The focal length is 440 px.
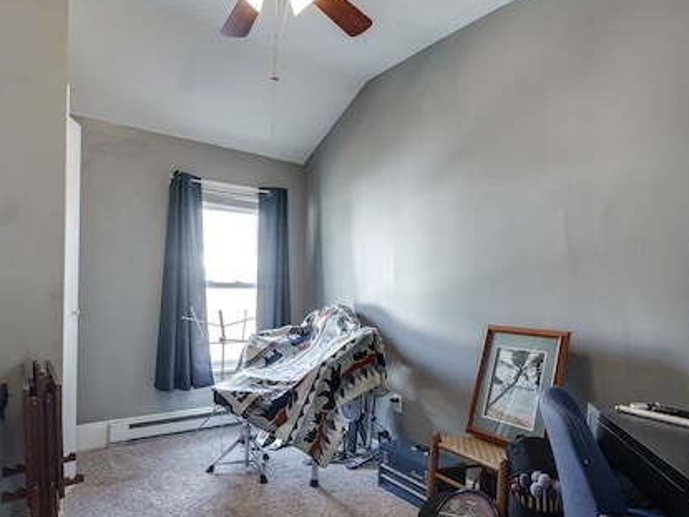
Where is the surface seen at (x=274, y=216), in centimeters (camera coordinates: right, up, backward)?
(-67, 39, -431)

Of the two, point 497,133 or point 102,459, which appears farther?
point 102,459

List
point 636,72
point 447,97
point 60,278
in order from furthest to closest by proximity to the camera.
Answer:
1. point 447,97
2. point 60,278
3. point 636,72

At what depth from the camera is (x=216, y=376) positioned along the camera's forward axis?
13.2 ft

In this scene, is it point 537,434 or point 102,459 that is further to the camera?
point 102,459

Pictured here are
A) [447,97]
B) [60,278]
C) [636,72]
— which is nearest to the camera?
[636,72]

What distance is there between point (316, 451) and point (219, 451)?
1108 millimetres

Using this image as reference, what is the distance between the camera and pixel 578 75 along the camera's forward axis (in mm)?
2251

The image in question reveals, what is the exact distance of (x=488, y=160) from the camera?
270cm

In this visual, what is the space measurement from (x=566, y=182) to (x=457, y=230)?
0.75 meters

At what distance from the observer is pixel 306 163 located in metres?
4.58

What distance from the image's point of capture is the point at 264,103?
12.3 feet

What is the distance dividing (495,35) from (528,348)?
186 centimetres

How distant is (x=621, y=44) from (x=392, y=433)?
9.15 feet

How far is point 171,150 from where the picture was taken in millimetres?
3887

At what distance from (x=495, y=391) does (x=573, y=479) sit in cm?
120

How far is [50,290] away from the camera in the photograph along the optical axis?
2.37m

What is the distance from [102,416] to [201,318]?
106 cm

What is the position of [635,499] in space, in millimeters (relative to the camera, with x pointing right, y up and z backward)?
(1011, -839, -1468)

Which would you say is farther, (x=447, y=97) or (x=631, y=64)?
(x=447, y=97)

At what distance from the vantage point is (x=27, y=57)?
2354mm

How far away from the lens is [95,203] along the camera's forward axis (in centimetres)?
355

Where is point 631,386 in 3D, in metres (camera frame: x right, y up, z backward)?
(1.31, -0.59, -1.95)
